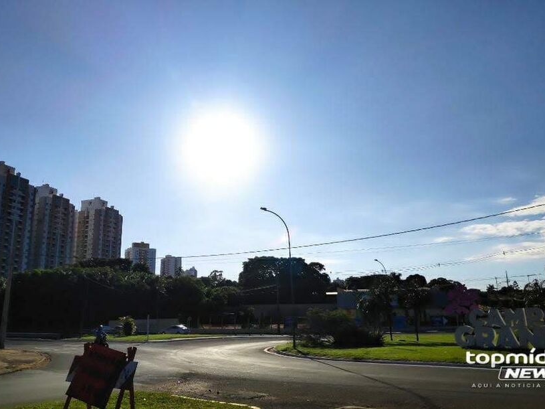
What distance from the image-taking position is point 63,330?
62882 millimetres

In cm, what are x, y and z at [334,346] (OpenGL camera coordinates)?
(443, -1012, -3138)

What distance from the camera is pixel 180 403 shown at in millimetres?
10974

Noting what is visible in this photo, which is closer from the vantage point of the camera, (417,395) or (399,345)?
(417,395)

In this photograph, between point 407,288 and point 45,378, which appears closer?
point 45,378

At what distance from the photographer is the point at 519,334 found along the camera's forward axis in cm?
2172

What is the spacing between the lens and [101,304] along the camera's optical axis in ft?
221

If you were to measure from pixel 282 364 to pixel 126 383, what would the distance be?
44.4ft

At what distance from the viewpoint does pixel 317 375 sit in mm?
17114

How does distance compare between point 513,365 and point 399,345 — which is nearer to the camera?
point 513,365

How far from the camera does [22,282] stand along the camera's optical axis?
66.5 metres

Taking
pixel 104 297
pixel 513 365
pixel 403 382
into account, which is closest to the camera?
pixel 403 382

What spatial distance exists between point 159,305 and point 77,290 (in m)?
12.2

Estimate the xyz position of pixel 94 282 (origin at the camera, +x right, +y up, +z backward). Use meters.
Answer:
(-26.80, -11.73, -66.53)

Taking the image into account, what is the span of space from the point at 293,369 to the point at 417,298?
77.9 ft

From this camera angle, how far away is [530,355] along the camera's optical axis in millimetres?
19765

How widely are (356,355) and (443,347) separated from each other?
20.1 ft

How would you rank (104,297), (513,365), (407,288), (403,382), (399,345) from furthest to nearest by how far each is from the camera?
(104,297) > (407,288) > (399,345) > (513,365) > (403,382)

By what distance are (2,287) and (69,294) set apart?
1200 cm

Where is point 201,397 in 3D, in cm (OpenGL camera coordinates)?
(-202, -551, -1255)

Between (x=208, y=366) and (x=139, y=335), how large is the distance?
30376mm

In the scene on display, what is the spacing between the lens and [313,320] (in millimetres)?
33420

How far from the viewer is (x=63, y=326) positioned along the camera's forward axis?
6654cm
